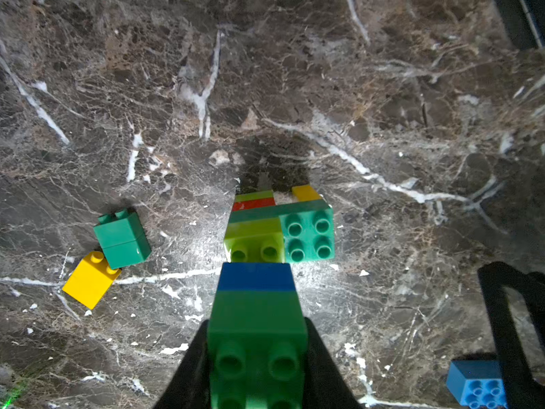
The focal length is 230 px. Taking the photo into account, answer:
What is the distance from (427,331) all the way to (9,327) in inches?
16.82

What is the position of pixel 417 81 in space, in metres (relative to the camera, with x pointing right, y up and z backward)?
(0.106, 0.086, -0.178)

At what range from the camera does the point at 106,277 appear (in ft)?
0.620

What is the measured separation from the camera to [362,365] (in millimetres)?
255

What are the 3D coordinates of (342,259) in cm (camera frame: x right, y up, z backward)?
(6.2, -4.6, -21.7)

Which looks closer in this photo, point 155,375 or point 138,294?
point 138,294

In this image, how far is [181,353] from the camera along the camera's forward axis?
23.7 centimetres

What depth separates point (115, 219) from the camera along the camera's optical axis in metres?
0.179

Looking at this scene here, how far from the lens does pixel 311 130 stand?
182mm

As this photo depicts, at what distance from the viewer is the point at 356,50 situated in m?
0.169

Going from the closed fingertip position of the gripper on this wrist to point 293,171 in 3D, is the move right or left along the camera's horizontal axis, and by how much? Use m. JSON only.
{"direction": "right", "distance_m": 0.026}

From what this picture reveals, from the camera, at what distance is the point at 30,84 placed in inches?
6.12

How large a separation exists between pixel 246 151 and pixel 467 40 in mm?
173

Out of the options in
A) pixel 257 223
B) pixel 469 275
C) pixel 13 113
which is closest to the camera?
pixel 257 223

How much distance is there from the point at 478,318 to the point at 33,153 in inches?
16.83

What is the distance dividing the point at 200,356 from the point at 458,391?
0.989ft

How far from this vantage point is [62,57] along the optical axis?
0.153 m

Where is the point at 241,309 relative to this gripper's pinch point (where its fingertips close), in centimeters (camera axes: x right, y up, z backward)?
(-0.2, 1.3, 1.5)

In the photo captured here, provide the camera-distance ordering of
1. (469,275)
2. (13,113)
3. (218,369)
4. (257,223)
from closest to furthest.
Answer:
(218,369)
(257,223)
(13,113)
(469,275)

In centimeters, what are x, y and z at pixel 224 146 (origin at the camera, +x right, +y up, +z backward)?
(-3.9, 4.4, -18.0)

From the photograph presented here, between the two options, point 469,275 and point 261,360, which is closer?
point 261,360

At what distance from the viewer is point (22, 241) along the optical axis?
7.47 inches

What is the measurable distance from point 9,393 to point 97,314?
0.164 m

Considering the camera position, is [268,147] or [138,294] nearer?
[268,147]

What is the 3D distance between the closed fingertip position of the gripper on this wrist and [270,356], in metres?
0.025

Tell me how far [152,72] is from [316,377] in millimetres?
195

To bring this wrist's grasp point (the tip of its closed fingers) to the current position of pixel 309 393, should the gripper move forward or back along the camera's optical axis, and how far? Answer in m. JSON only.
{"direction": "back", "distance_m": 0.024}
